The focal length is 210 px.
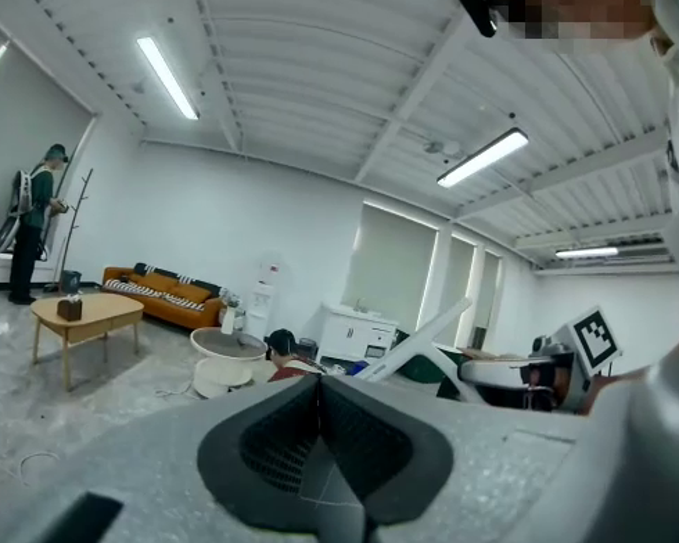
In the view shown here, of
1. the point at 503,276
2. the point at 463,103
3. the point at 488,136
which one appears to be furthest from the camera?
the point at 503,276

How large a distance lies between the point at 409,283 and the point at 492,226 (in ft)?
7.032

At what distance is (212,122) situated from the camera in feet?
7.637

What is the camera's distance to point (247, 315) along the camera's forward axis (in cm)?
257.2

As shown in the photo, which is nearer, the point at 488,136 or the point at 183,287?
the point at 488,136

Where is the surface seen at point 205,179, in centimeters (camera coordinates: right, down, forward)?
(-208.7, -148.2, 276.9)

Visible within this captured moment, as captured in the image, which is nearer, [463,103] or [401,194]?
[463,103]

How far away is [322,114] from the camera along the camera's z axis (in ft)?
6.765

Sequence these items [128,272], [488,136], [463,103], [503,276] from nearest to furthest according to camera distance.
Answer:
[463,103], [488,136], [128,272], [503,276]

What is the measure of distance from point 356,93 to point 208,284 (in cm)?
304.3

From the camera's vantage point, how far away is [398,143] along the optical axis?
90.77 inches

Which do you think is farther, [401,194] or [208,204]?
[401,194]

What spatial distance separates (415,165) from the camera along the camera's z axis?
8.708 feet

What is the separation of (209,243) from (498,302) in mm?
5660

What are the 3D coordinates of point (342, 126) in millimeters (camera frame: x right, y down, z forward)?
(71, -1725, 2215)

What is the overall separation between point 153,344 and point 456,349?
425.8cm

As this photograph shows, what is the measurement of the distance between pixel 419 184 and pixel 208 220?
10.870ft

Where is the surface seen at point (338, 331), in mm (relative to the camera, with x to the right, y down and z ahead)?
(-3, 782, 2652)

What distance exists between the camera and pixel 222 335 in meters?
1.551

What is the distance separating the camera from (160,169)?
256.0cm

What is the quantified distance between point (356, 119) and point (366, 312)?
103.72 inches

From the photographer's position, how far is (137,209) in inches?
96.85

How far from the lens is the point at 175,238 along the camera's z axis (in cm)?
264.6
